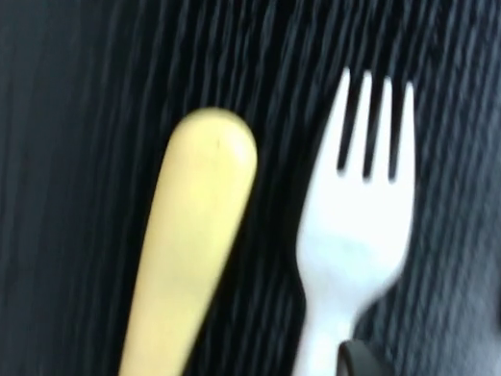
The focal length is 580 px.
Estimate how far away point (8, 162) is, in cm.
15.3
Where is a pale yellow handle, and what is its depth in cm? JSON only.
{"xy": [205, 182], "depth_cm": 14.2}
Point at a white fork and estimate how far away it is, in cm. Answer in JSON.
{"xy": [355, 228], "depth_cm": 14.9}
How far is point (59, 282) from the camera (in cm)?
15.8
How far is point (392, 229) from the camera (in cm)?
14.9
